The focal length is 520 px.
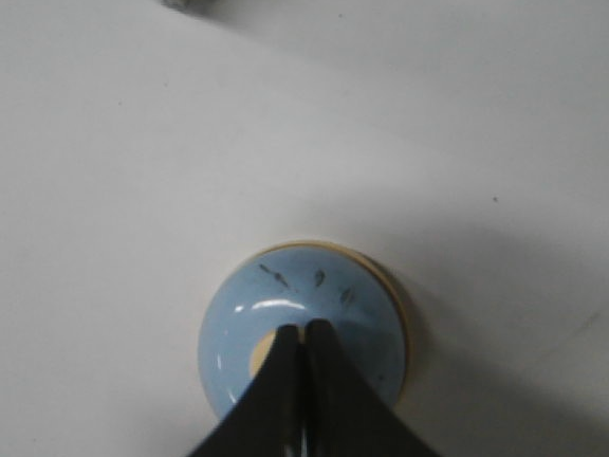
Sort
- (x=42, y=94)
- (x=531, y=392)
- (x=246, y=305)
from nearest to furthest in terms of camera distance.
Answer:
(x=246, y=305)
(x=531, y=392)
(x=42, y=94)

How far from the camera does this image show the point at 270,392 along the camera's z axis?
84 millimetres

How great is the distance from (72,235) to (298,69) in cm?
9.6

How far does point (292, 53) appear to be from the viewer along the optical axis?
0.174m

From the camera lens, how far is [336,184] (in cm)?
17.0

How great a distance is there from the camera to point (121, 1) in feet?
0.600

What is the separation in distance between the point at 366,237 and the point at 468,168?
0.127 feet

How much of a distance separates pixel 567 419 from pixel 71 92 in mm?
193

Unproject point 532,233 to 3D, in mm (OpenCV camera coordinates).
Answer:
(70, 1, 162)

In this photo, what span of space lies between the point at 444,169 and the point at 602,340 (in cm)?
6.9

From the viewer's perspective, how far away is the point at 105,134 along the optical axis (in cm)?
18.1

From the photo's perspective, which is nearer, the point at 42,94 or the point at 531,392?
the point at 531,392

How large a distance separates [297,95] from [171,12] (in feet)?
0.177

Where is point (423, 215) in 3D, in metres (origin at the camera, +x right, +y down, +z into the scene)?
(0.038, -0.004, 0.166)

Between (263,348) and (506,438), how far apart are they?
85mm

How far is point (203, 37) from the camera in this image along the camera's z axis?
0.178 m

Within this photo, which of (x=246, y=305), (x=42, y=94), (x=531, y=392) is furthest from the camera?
(x=42, y=94)

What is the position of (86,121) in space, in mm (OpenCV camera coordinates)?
(-76, -38, 182)

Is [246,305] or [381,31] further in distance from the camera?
[381,31]

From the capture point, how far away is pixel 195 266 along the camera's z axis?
175 mm

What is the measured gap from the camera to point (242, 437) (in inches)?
2.85

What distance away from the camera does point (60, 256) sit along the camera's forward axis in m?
0.181
